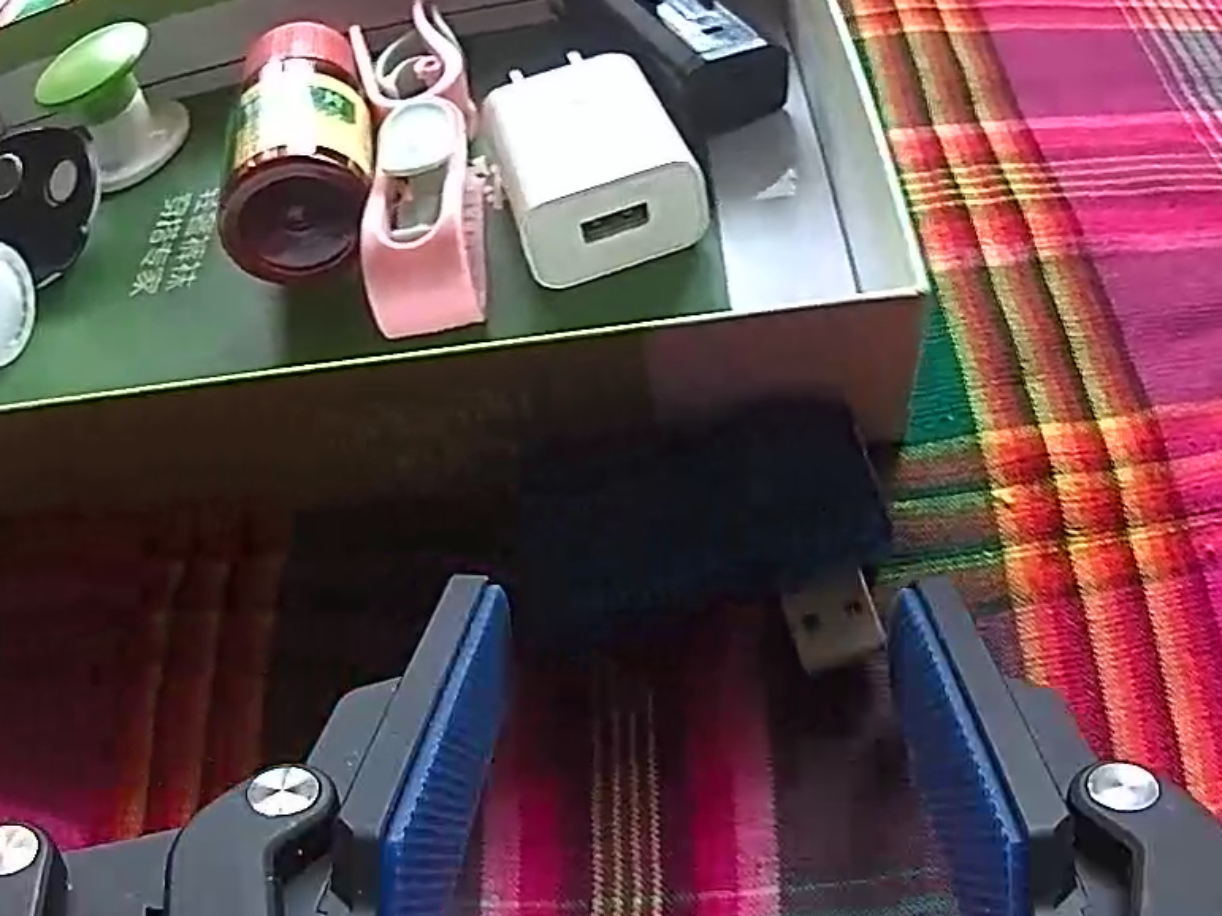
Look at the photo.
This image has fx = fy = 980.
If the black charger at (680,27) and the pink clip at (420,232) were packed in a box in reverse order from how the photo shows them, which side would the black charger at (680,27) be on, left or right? left
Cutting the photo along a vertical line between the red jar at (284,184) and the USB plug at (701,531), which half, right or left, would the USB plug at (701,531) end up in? right
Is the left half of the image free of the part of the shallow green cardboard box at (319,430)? no
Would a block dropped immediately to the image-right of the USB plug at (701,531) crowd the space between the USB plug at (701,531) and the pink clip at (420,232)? no
